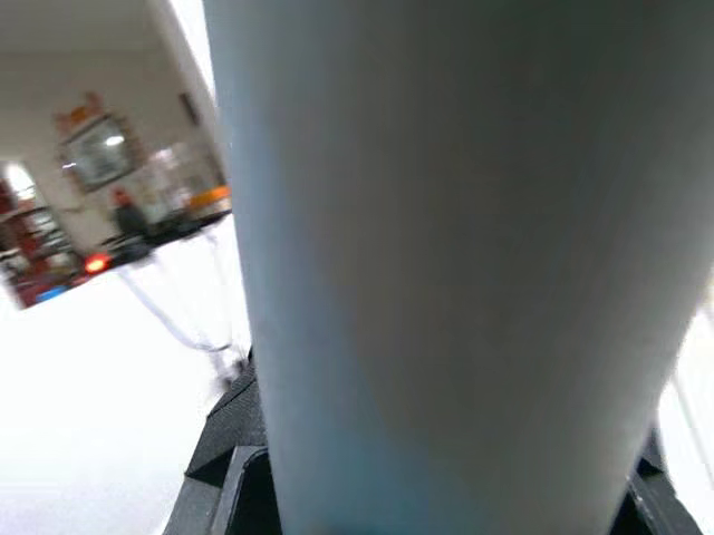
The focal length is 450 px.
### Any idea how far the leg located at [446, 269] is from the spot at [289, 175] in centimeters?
1.7 cm

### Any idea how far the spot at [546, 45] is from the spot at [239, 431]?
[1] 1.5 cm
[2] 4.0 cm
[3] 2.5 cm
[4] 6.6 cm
[4]

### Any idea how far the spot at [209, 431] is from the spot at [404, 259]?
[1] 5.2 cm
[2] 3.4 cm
[1]

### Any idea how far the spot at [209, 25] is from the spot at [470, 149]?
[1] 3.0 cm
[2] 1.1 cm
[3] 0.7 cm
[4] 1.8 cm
[1]

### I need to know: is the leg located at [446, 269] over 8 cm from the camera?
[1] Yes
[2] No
[2]

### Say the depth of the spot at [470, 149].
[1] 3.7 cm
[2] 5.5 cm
[1]

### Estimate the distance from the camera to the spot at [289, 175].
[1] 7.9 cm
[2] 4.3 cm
[2]

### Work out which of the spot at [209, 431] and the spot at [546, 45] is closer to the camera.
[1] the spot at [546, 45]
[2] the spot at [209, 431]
[1]

